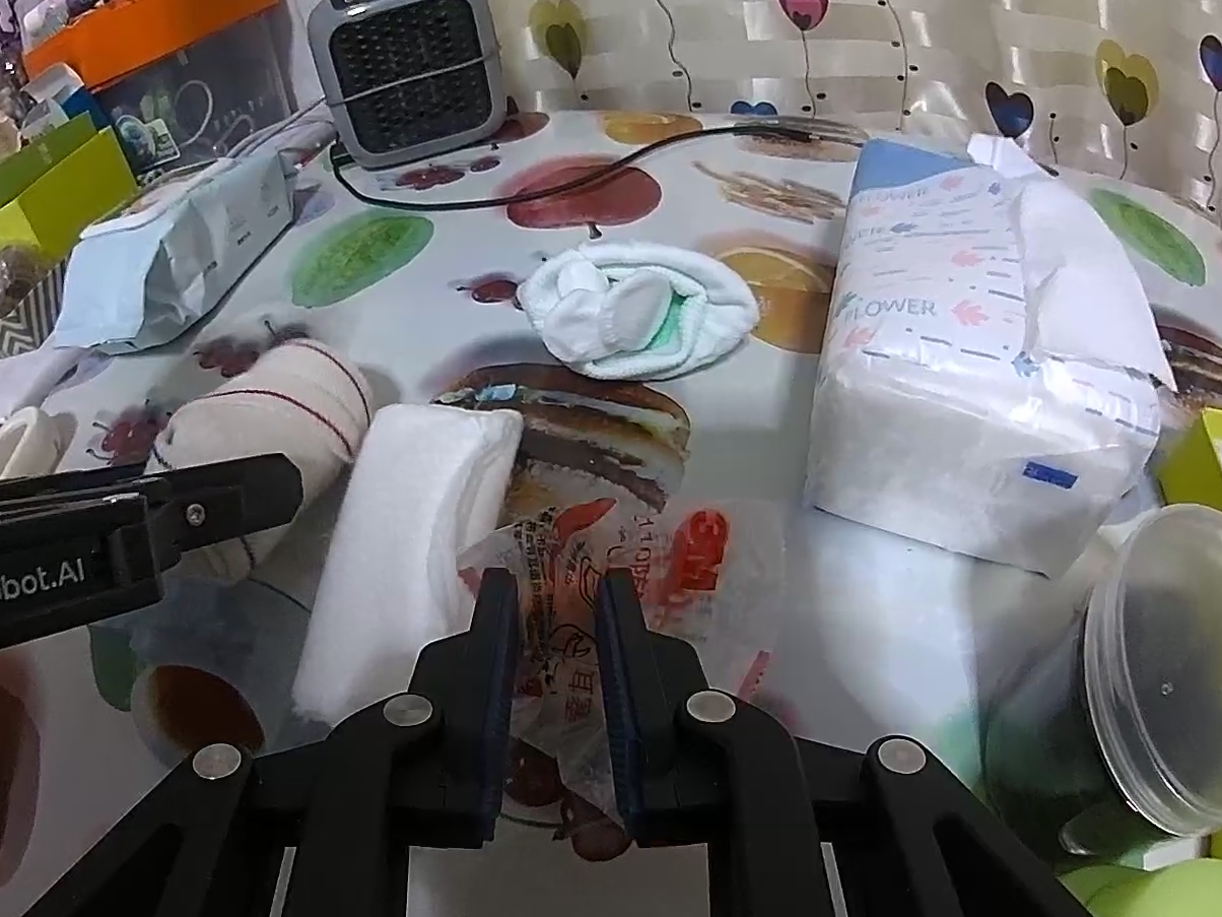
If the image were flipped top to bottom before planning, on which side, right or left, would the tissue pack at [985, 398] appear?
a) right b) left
a) right
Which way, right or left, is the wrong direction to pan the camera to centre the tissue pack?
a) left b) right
a) left
